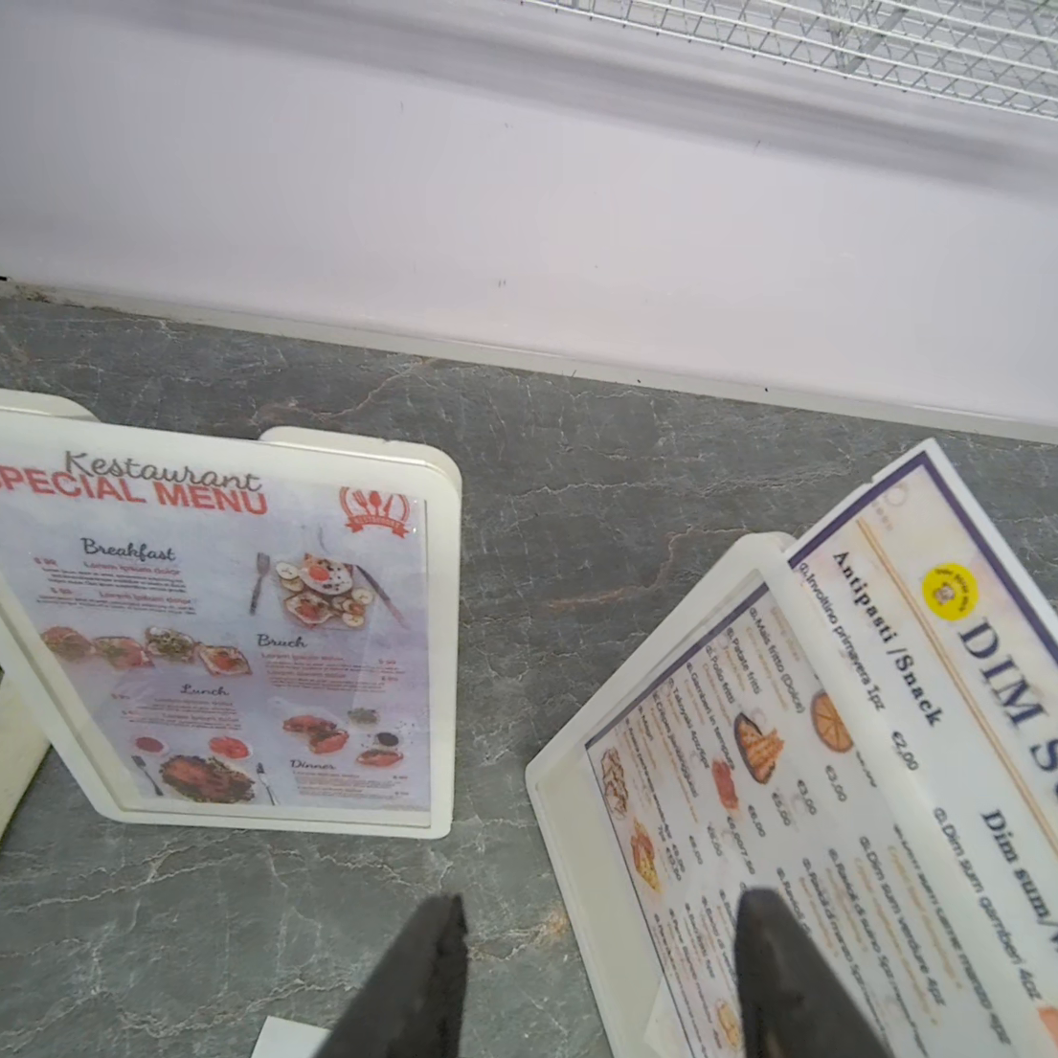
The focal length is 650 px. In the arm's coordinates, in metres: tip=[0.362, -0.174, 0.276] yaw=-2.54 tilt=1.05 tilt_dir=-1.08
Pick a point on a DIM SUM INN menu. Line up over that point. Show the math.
DIM SUM INN menu: pixel (1052, 795)
Spot straight below the gripper: (486, 988)
Offset right in the image ≈ 0.108 m
Offset up in the image ≈ 0.028 m
Image right, in the arm's axes = (cos(yaw), sin(yaw)) = (cos(-2.54), sin(-2.54)) = (-0.824, -0.566)
Image up, in the arm's axes = (-sin(yaw), cos(yaw)) = (0.566, -0.824)
Move = offset right × image right + offset up × image up = 0.108 × (-0.824, -0.566) + 0.028 × (0.566, -0.824) = (-0.073, -0.084) m
New position = tip + move = (0.362, -0.174) + (-0.073, -0.084) = (0.289, -0.258) m
Length of the move = √((-0.073)² + (-0.084)²) = 0.111 m
Already lined up (within 0.02 m)? 0.111 ≥ 0.02, so no
